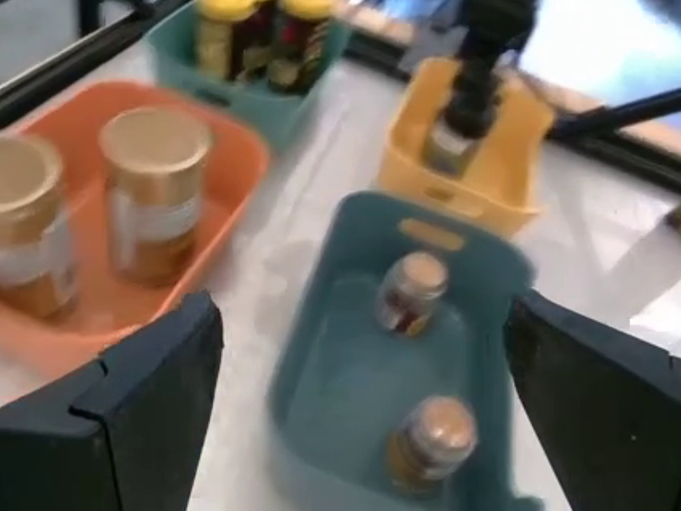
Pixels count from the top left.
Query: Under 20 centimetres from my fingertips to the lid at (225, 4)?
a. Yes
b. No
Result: b
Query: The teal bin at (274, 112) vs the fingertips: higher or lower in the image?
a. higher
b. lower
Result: a
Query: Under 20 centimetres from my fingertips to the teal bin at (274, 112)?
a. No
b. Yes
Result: a
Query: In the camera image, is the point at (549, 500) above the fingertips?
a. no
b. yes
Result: a
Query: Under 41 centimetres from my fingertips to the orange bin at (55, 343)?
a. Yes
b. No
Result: a
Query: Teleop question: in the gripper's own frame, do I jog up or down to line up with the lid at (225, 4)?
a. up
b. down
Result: a
